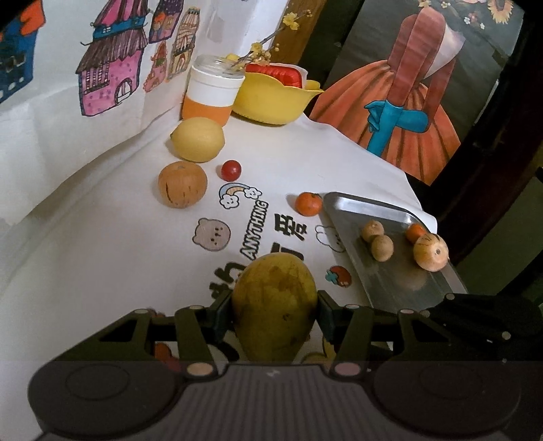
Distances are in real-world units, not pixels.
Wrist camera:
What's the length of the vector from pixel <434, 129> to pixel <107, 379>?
1056 mm
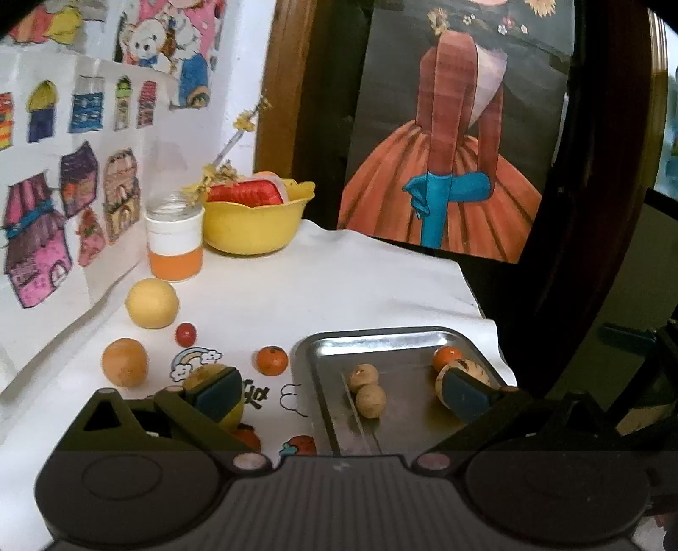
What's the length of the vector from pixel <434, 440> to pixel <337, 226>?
714 mm
